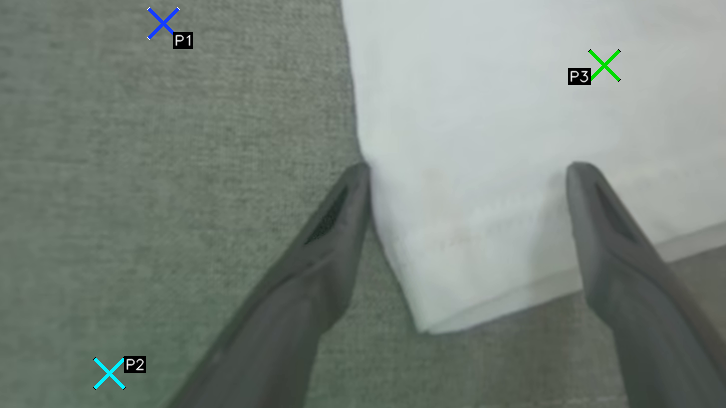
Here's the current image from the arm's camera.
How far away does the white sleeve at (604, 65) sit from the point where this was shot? I'd estimate 10.8 cm.
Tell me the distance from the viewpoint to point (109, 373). Estimated at 9.8 cm.
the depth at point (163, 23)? Somewhere near 10.7 cm.
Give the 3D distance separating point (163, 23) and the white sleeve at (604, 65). 10.0 cm
